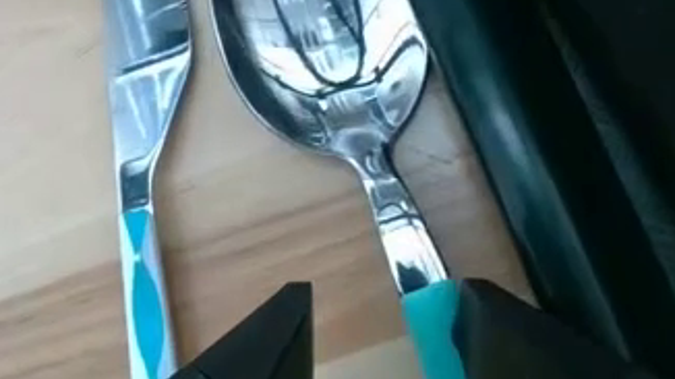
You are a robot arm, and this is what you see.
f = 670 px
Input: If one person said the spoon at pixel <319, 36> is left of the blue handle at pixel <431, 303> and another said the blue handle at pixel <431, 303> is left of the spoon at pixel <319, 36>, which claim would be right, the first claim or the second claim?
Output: the first claim
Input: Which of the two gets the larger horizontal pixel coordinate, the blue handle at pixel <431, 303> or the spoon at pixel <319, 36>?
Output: the blue handle
